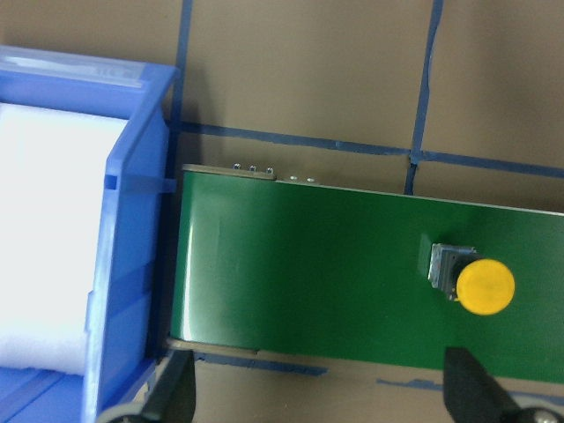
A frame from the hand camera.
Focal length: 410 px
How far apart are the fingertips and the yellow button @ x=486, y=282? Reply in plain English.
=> Measured at the fingertips, my distance to the yellow button @ x=486, y=282 is 18.6 cm.
